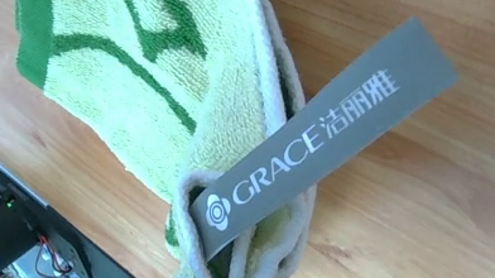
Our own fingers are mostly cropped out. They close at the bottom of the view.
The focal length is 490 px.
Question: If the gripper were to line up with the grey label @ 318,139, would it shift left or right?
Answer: right

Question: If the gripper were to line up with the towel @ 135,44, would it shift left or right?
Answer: left

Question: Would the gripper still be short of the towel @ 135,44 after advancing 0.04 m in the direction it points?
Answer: yes

